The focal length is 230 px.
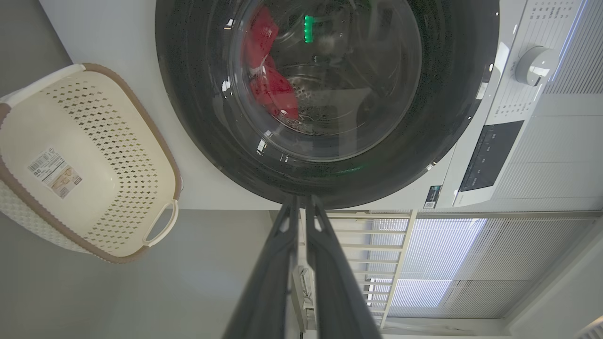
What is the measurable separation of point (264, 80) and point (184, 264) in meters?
0.62

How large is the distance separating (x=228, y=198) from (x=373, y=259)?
155.8cm

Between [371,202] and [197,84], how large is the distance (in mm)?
393

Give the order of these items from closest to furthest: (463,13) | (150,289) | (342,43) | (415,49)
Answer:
(463,13) → (415,49) → (342,43) → (150,289)

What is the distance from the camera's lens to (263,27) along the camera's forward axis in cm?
40.2

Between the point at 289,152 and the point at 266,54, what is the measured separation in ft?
0.62

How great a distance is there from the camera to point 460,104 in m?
0.31

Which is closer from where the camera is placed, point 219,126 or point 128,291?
point 219,126

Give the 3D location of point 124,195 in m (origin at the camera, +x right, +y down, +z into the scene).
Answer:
(-0.374, 0.066, 0.484)

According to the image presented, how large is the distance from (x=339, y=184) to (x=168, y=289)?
1.919 feet

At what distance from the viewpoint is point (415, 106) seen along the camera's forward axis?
362mm

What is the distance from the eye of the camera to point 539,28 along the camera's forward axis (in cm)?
29.1

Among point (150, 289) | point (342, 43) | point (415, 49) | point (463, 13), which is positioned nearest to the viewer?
point (463, 13)

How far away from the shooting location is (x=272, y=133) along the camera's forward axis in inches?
17.68

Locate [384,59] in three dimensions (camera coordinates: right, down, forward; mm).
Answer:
(140, -176, 380)

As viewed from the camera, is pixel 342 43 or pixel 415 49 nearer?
pixel 415 49

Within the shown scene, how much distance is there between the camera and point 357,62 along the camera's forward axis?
0.41 metres

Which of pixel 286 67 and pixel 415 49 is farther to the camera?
pixel 286 67

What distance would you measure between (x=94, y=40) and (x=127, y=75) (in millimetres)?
71

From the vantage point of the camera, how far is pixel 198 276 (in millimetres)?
783

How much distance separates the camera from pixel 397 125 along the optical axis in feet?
1.27

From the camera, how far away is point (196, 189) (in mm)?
535

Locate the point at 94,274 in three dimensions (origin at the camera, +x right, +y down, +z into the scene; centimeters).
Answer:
(-40.5, 21.6, 43.9)
